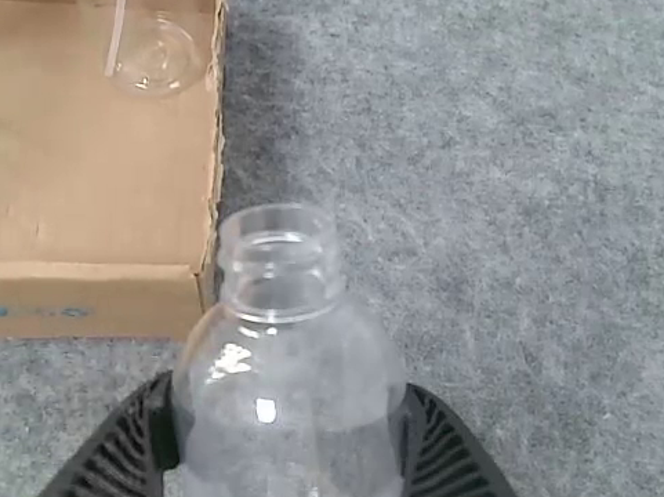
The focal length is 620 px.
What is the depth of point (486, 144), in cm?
26.3
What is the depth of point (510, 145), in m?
0.264
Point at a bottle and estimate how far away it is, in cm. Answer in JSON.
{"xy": [289, 383], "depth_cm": 11.9}
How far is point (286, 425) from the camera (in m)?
0.118
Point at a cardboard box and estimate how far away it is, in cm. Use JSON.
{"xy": [72, 221], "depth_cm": 23.5}
